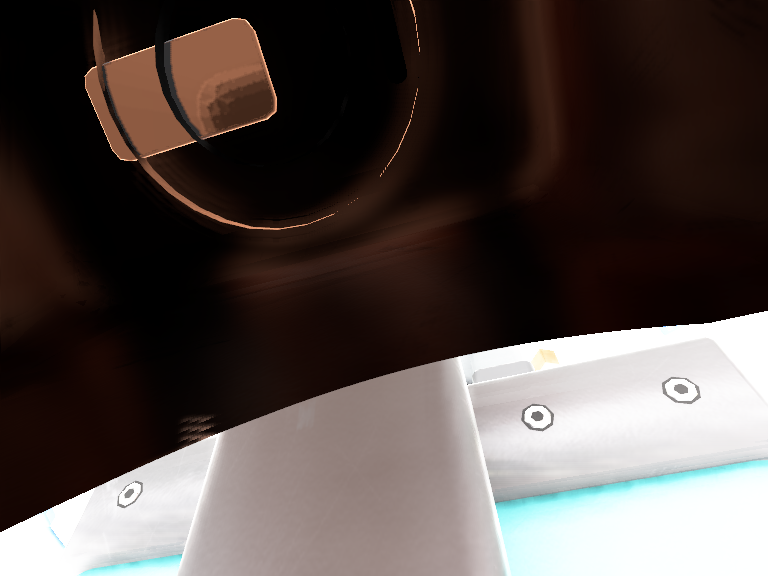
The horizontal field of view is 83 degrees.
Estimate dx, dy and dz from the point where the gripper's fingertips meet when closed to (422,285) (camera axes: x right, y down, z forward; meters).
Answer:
(0.001, 0.016, -0.124)

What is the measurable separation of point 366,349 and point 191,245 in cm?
4.8

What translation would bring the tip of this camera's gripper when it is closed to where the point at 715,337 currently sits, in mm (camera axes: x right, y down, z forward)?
(238, 52, 159)

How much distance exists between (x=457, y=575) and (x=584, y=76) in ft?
0.151

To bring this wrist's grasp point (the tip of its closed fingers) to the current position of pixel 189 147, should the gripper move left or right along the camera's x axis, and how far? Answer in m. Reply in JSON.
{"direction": "left", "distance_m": 0.029}

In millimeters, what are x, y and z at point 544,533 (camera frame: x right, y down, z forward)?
(20, 31, 54)

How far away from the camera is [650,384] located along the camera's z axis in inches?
2.60

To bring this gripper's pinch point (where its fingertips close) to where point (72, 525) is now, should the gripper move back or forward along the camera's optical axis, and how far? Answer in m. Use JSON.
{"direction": "forward", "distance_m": 0.361}

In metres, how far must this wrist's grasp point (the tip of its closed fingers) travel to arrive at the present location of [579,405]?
0.102

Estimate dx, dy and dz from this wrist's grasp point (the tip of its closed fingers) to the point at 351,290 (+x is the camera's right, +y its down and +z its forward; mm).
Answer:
(-5, 17, -119)

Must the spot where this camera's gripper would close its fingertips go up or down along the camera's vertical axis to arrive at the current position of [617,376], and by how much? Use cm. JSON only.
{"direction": "down", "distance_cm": 3.0}

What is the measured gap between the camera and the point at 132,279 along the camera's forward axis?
6.3 centimetres

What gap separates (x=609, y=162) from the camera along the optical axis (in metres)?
0.038

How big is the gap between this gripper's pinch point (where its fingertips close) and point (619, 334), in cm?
23.0

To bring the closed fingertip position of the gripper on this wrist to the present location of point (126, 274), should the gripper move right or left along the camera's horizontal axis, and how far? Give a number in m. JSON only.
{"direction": "left", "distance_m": 0.040}

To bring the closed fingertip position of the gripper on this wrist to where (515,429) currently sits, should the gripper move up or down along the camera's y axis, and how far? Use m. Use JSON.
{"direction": "down", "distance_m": 0.038}

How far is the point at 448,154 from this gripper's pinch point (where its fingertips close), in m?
0.101

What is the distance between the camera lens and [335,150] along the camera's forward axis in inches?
2.29

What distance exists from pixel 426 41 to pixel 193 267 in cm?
4.3

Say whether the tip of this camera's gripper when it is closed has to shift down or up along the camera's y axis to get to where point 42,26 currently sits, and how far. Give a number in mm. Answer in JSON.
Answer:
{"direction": "up", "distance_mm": 16}
